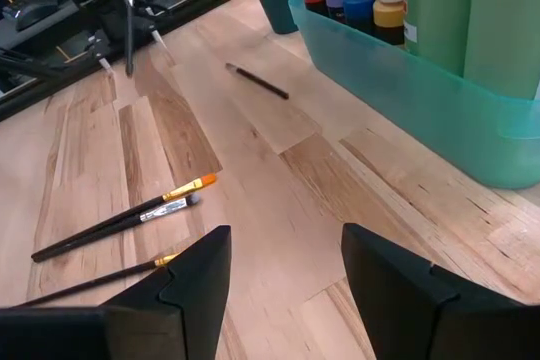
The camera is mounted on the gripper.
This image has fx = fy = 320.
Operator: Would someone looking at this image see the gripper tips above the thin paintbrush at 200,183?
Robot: No.
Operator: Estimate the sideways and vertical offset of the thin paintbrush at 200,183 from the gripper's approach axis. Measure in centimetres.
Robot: Move the gripper 6.2 centimetres to the left and 4.2 centimetres down.
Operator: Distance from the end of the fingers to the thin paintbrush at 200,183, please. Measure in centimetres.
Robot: 17.3 centimetres in a straight line.
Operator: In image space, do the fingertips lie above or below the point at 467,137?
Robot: The fingertips appear below the point at 467,137 in the image.
